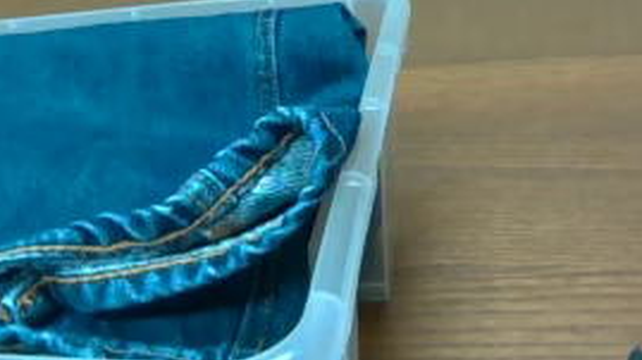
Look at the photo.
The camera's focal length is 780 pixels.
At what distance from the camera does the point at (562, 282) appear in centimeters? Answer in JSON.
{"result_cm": 39.2}
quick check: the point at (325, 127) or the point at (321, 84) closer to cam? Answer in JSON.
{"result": "point at (325, 127)"}
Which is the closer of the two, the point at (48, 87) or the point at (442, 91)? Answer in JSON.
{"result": "point at (48, 87)"}
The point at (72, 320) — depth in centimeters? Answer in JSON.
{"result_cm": 24.9}
